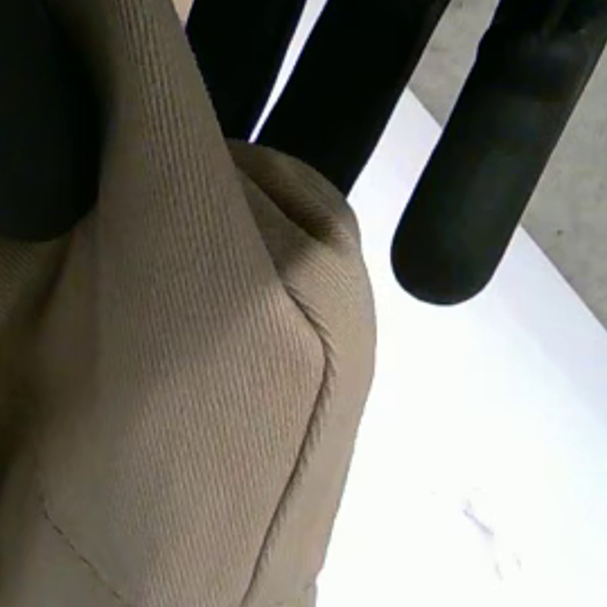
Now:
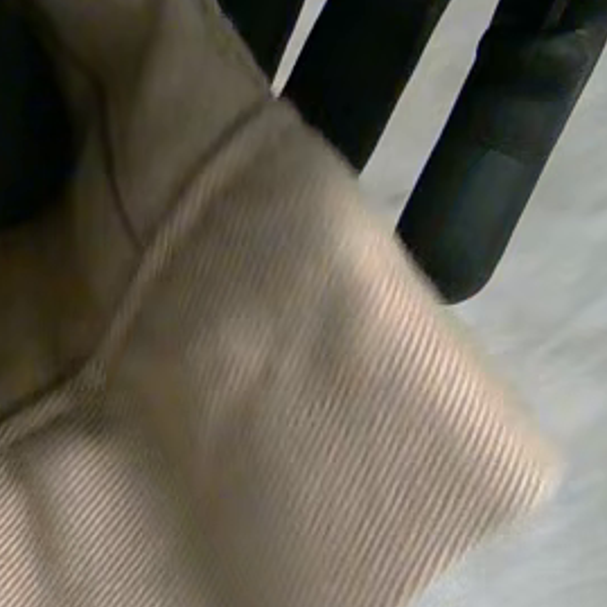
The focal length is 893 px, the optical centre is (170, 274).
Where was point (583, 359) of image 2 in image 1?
out of view
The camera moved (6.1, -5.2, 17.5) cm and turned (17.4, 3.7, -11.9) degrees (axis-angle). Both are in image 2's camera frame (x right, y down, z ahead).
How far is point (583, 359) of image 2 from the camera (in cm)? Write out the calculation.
Same point in image 1: out of view, so can't triangulate
Depth ≈ 47.4 cm
